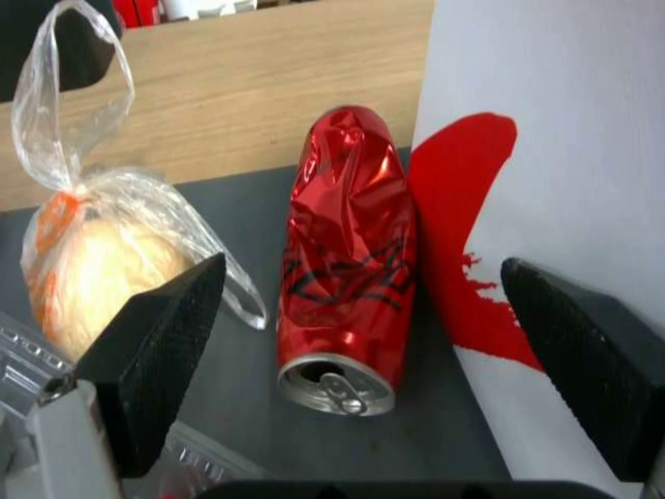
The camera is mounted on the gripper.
Checking: how far is the crushed red can @ (x=350, y=257) from my camera right now? Answer: about 0.165 meters
Which is nearer to the camera, would you say: point (x=381, y=270) or point (x=159, y=80)? Answer: point (x=381, y=270)
How far is point (x=613, y=312) located from point (x=348, y=436)? Answer: about 0.120 meters
Estimate how far from the lens point (x=593, y=335) is. Answer: about 0.079 meters
Find the distance between point (x=584, y=288) and the camera. Answer: about 0.093 meters
The crushed red can @ (x=350, y=257) is how far from point (x=593, y=335)? Answer: about 0.102 meters
